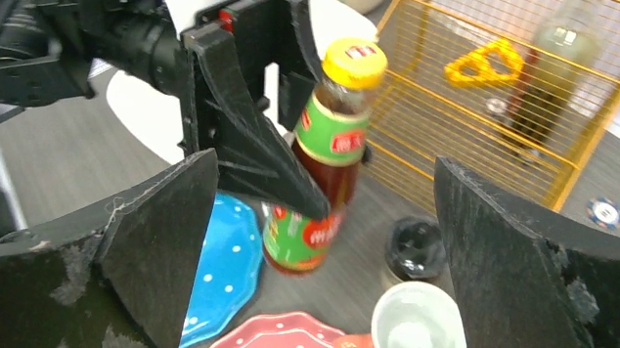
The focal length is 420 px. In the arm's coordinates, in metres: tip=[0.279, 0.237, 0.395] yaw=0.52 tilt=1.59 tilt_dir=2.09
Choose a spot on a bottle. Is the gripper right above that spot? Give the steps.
Bottle: pixel (330, 158)
Spot straight below the gripper: below the picture
Offset right in the picture: about -0.001 m
Offset up in the picture: about 0.054 m
Picture right, in the arm's axes = (cos(yaw), sin(yaw)) = (cos(0.52), sin(0.52)) = (0.868, 0.497)
Picture up, in the arm's axes = (-sin(yaw), cos(yaw)) = (-0.497, 0.868)
Move = offset right * picture right + offset up * picture up = -0.001 * (0.868, 0.497) + 0.054 * (-0.497, 0.868) = (-0.028, 0.046) m
Goal = tip + move = (0.279, 0.237) + (-0.028, 0.046) = (0.251, 0.283) m
Length of the move = sqrt((-0.028)^2 + 0.046^2) = 0.054 m
Lined up (within 0.02 m)? 0.054 >= 0.02, so no
